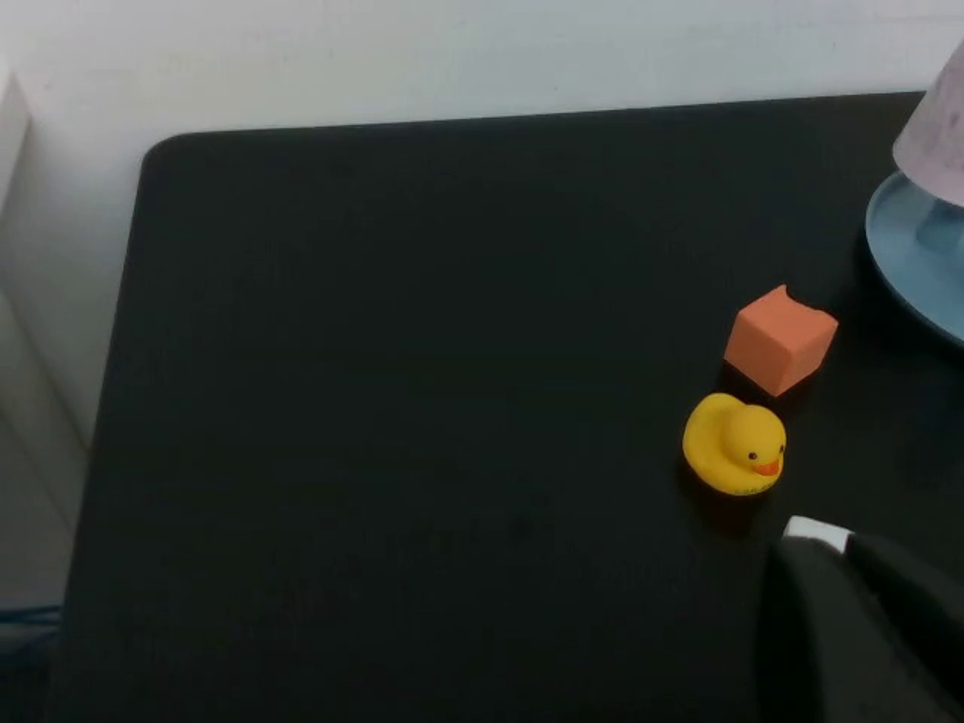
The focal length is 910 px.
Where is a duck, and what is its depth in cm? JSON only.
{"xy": [734, 440], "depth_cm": 44.2}
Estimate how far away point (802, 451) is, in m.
0.473
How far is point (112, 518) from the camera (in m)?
0.431
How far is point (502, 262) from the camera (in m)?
0.564
